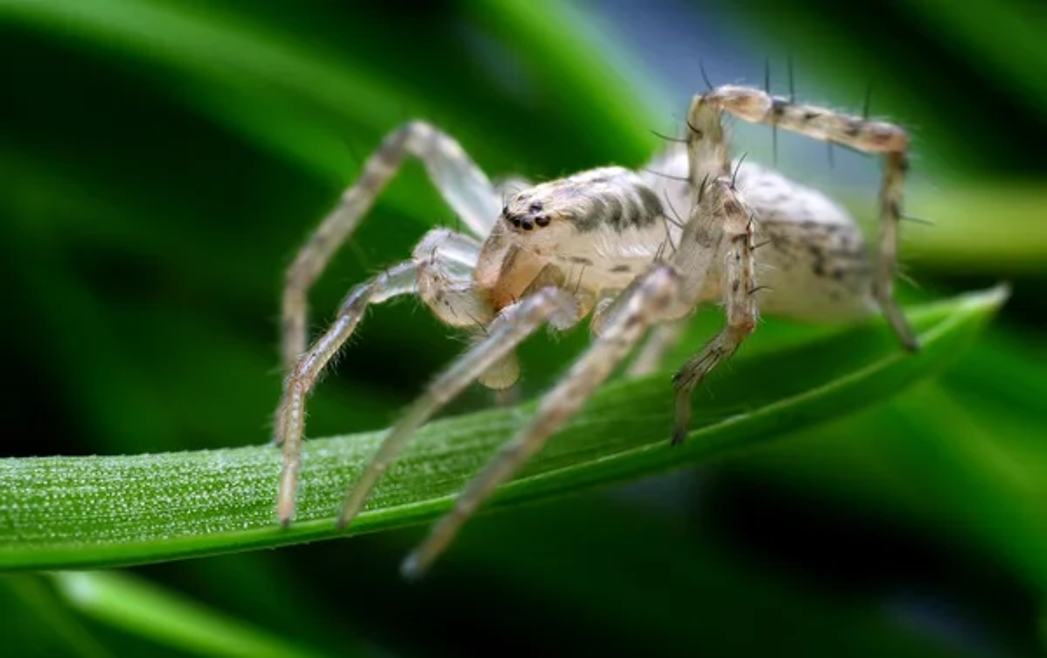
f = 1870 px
### Looking at this photo, what's the depth of the spider located at (599, 274), in inches? Number only.
1.5

### Estimate the true distance between the spot at pixel (229, 320) and the spider located at (599, 274). In inches, please. Number only.
0.5

### Compute the depth of the spot at pixel (229, 320) in camera coordinates. In inches, please. Number only.
1.8

### how far away is the spot at pixel (808, 308) from the camera in this shot
In inches, please. Number only.
1.6

